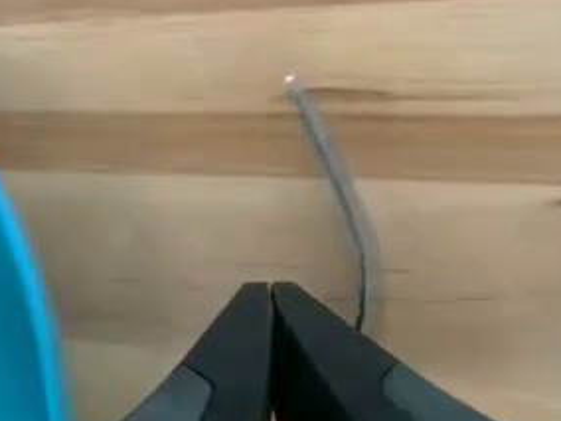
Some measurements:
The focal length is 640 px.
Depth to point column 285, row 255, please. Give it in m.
~0.156 m

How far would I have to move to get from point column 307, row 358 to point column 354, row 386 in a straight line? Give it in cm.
~1.0 cm

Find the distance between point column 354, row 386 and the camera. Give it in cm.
~7.2 cm

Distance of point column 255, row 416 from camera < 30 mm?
no

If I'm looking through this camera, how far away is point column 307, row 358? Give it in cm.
~8.0 cm

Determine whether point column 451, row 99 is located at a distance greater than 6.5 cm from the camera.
yes

